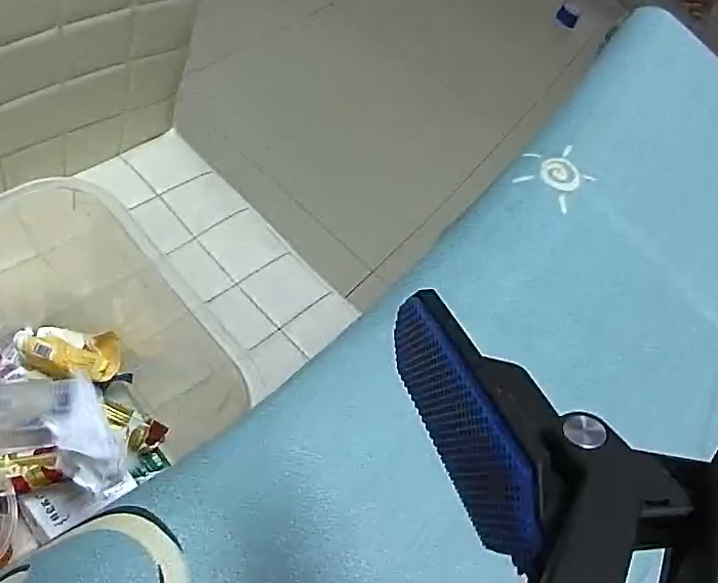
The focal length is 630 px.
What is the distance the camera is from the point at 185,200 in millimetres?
590

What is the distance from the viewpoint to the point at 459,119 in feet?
4.891

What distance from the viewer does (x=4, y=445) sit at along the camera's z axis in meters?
0.385

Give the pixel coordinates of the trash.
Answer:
(65, 408)

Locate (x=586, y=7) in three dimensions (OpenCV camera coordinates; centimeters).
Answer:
(89.1, -95.2, 205.8)

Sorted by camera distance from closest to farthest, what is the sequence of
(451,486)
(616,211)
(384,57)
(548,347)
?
(451,486), (548,347), (616,211), (384,57)

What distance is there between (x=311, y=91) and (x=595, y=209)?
117.0 cm

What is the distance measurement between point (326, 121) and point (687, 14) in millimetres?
2088

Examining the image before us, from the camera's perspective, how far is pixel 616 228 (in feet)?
0.979

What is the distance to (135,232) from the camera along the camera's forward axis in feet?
1.203

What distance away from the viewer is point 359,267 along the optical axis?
1.192 meters

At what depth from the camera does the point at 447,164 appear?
1.401 meters

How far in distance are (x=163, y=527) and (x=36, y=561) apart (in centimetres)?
4.2

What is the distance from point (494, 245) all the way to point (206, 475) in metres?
0.150

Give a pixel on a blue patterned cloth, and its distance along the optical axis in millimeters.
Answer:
(588, 305), 267 millimeters

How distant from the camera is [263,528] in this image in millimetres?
181

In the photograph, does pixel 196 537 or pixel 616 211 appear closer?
pixel 196 537

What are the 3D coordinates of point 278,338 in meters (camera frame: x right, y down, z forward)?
(-0.069, 0.041, 0.553)

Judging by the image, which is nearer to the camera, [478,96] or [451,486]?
[451,486]
